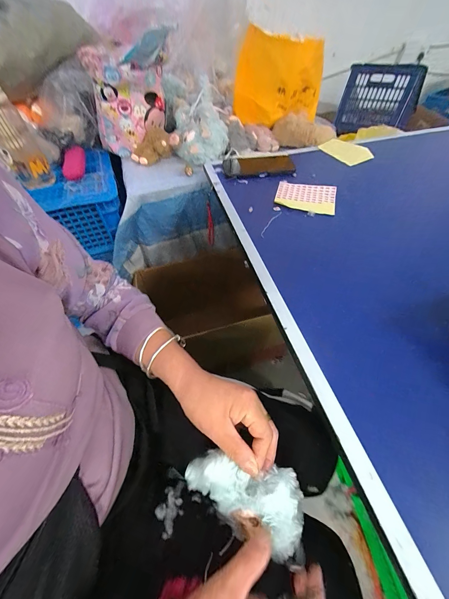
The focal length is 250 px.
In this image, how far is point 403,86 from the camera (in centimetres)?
119.2

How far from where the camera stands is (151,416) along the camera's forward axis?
0.364 meters

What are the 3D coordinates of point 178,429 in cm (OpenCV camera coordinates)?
(-6.8, 18.9, 36.3)

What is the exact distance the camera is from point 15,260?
8.18 inches

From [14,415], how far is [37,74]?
2.749 ft

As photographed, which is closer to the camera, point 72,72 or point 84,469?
point 84,469

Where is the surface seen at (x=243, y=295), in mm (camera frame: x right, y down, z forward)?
(68, -13, 904)

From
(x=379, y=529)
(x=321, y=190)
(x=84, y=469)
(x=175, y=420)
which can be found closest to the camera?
(x=379, y=529)

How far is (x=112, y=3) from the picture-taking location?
0.715 metres

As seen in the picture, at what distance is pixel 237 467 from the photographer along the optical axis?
267 millimetres

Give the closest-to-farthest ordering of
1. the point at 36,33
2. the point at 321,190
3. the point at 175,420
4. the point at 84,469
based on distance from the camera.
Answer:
the point at 84,469 → the point at 175,420 → the point at 321,190 → the point at 36,33

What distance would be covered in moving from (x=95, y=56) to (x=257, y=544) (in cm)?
90.9

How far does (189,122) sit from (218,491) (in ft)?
2.758

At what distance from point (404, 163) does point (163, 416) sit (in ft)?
2.707

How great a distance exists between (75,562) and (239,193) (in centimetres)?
62.3

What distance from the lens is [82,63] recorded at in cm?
64.1

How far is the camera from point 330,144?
655 millimetres

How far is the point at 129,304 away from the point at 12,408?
7.31 inches

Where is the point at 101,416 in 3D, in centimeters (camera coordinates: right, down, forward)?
(-15.2, 14.4, 30.9)

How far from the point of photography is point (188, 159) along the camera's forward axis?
2.195 feet

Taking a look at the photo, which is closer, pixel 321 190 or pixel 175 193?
pixel 321 190

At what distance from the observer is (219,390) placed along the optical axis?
283 millimetres
